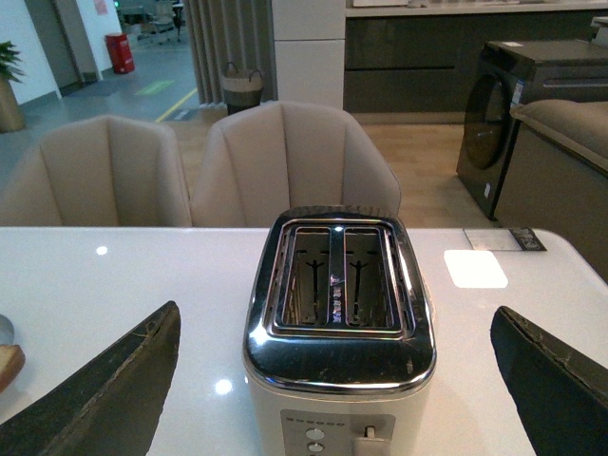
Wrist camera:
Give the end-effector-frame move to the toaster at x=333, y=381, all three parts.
right: 1.3 cm; down: 15.0 cm; forward: 9.9 cm
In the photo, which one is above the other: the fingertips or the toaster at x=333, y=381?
the fingertips
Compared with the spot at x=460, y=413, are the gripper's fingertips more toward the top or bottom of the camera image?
top
